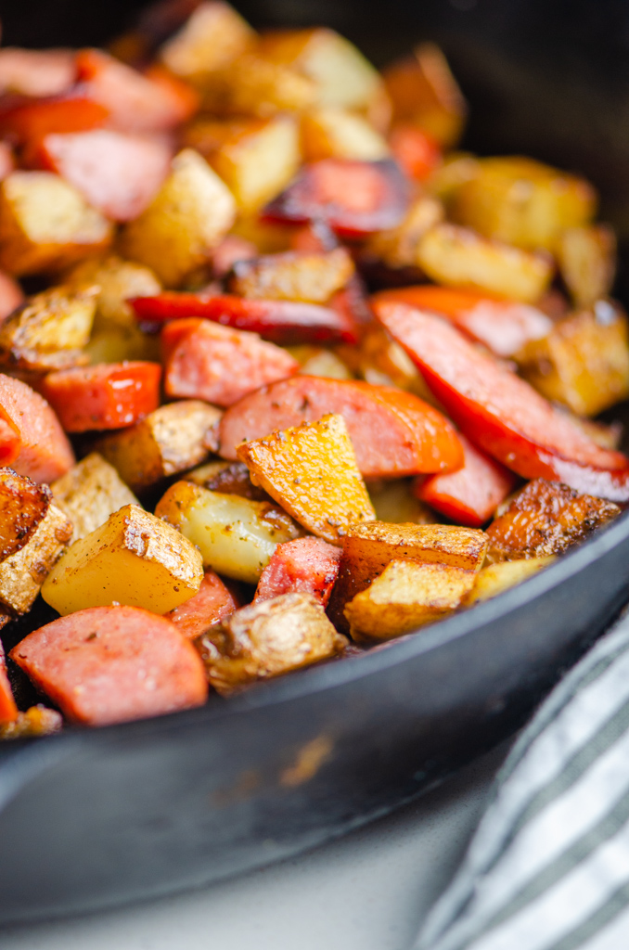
How much length does the sliced sausage located at (366,420) have? Tell me briefly.
Answer:
Around 4 centimeters long.
Compute the depth of the golden brown potato cube located at (401,546) in camera coordinates. Tell me briefly.
Answer:
Roughly 18 centimeters.
How far does the sliced sausage located at (366,420) lie from the point of view of this shot? Tell me briefly.
Answer:
I'd say 20 centimeters.
How far into the scene is the roasted potato chunk located at (125,567), counting from the camera? Tell me briefly.
Answer:
Looks like 18 centimeters.
How far does the sliced sausage located at (366,420) sit from the golden brown potato cube located at (401,546)? Tell me briefly.
Answer:
Roughly 3 centimeters in a straight line.
